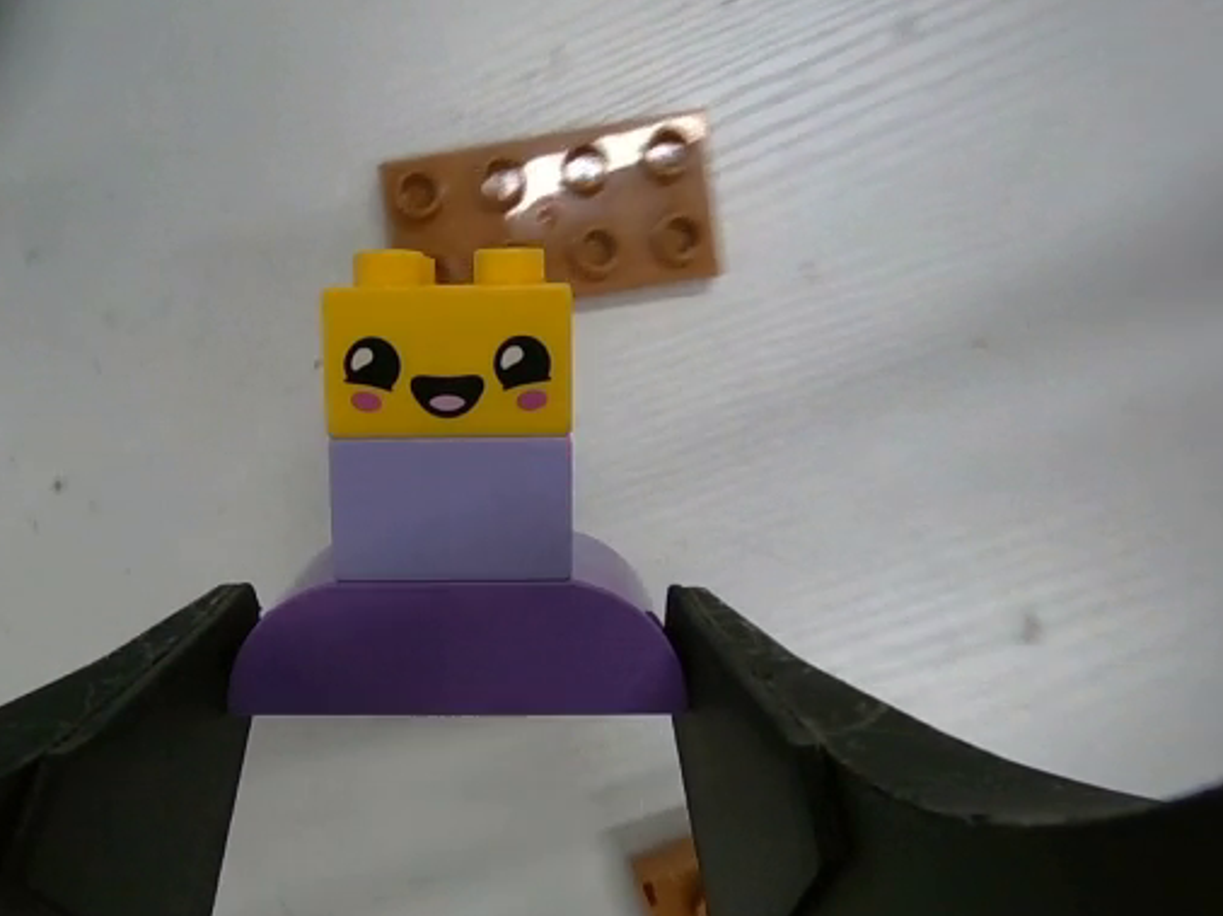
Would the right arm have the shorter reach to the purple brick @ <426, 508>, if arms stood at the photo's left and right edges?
no
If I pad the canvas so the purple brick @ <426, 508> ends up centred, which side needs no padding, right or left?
right
